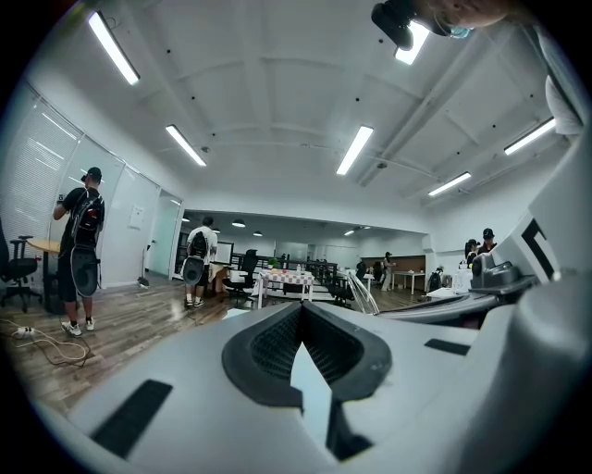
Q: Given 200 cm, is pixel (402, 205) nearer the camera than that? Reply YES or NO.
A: NO
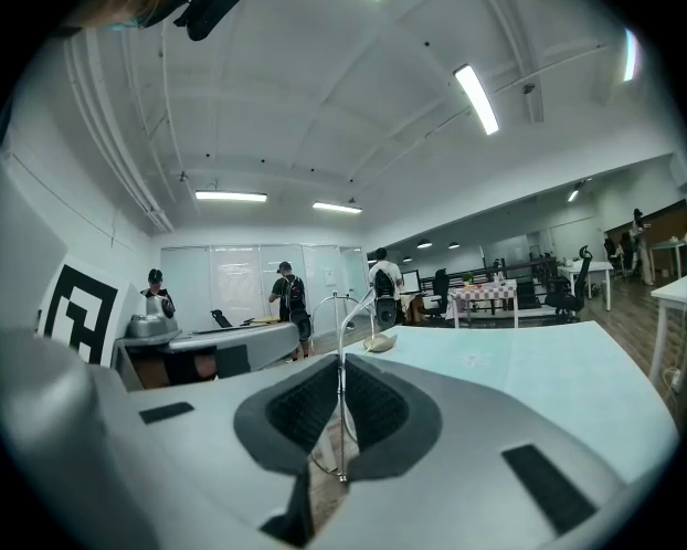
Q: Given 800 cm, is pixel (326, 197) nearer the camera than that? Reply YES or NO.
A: YES
